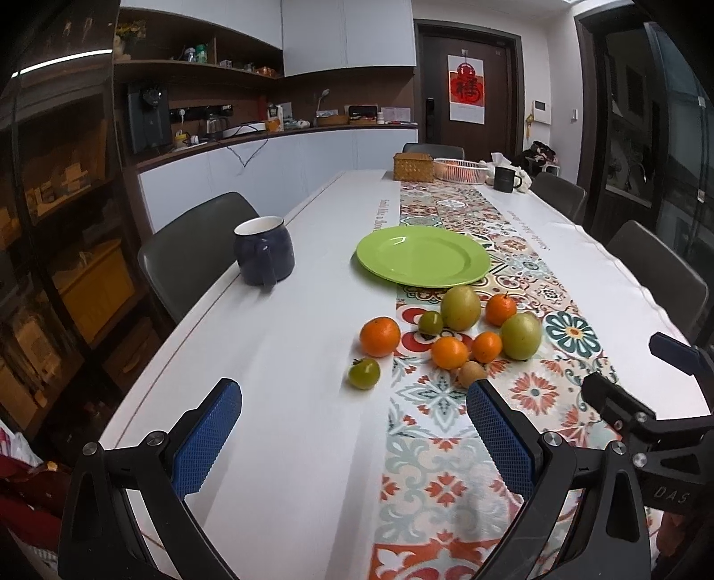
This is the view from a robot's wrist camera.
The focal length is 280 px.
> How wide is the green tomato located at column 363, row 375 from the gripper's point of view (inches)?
1 inch
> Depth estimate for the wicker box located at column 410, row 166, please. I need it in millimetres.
959 millimetres
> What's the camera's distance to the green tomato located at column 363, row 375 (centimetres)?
24 centimetres
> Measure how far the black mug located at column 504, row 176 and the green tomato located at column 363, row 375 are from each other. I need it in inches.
41 inches
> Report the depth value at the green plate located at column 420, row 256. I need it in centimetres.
45 centimetres
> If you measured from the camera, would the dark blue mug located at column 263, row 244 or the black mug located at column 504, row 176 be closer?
the dark blue mug
